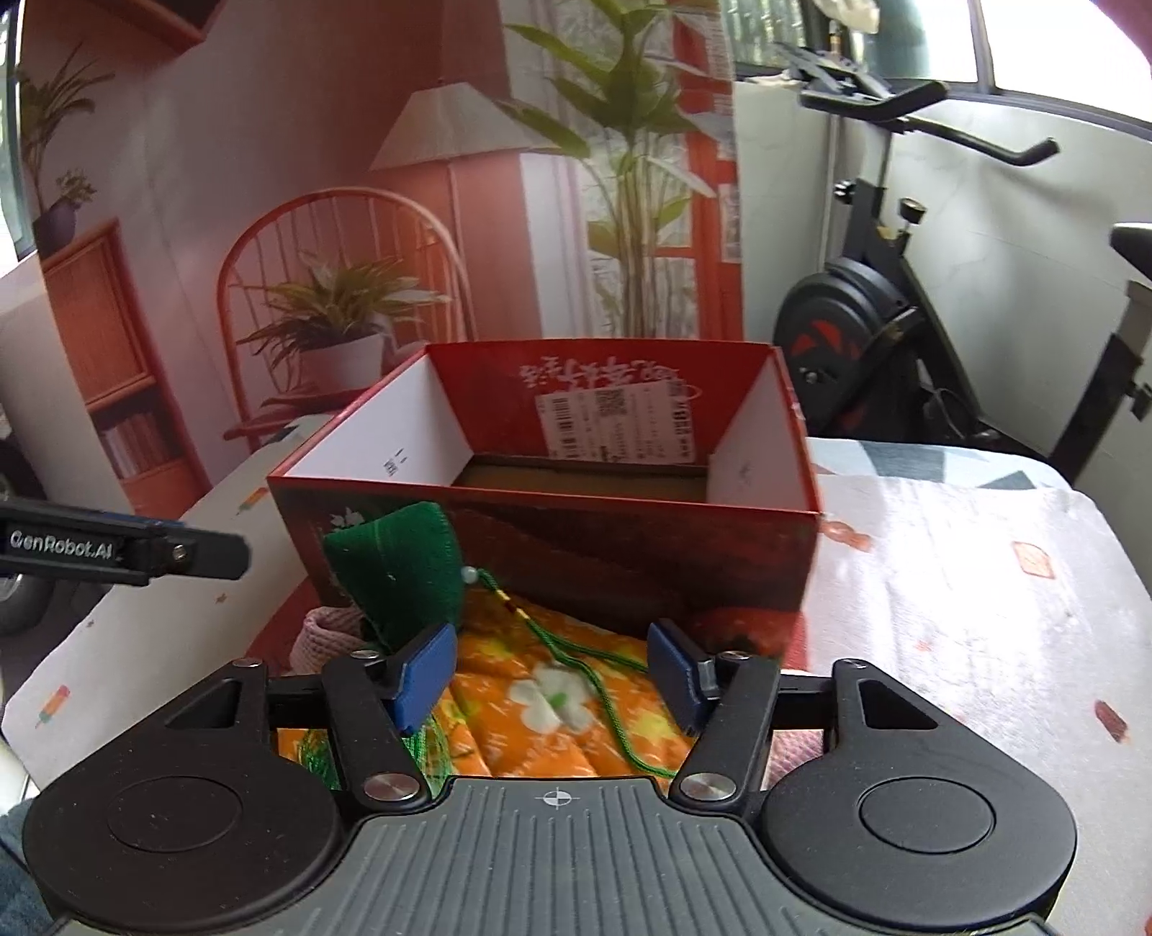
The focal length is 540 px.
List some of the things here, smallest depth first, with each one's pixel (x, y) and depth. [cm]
orange floral cloth: [508, 708]; 21.4 cm
pink cloth: [327, 633]; 25.8 cm
red cardboard box: [622, 485]; 46.1 cm
black exercise bike: [868, 353]; 87.4 cm

